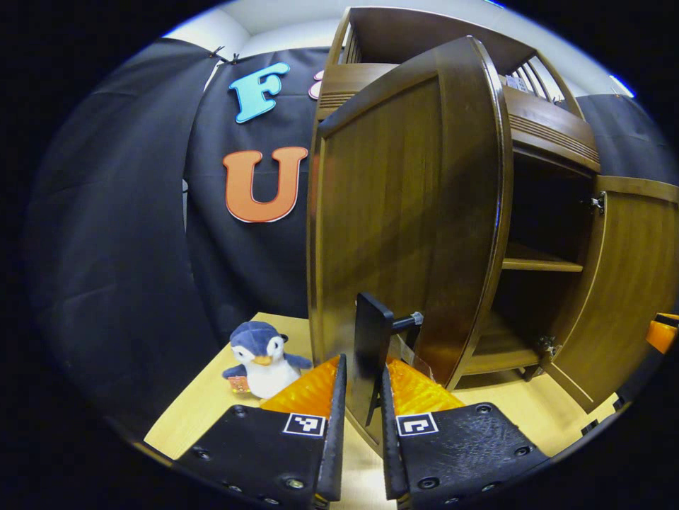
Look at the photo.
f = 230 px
I'd like the distance from the camera to point (525, 146). (in m) Digits only.
0.221
I'd like the distance from the camera to point (515, 309). (in m) Digits only.
0.498
I'd like the distance from the camera to point (304, 303). (in m) Digits only.
0.811
I'd like the distance from the camera to point (252, 312). (in m) Digits only.
0.836
I'd like the distance from the camera to point (192, 202). (in m) Digits only.
0.663
I'd like the distance from the camera to point (192, 326). (in m) Digits only.
0.657
